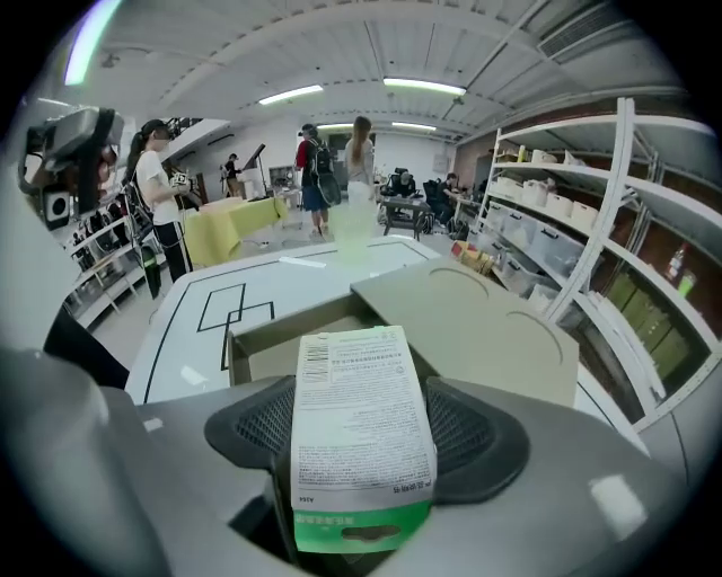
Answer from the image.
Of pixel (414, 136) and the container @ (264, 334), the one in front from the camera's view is the container @ (264, 334).
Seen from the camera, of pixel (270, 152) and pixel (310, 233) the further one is pixel (270, 152).
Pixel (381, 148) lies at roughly 4.18 m from the camera.
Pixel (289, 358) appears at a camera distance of 0.16 m.
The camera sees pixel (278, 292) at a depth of 0.25 m.
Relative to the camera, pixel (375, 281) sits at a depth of 0.20 m.
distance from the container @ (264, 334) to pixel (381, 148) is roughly 5.96 m
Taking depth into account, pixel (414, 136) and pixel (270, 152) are 4.26 m apart.
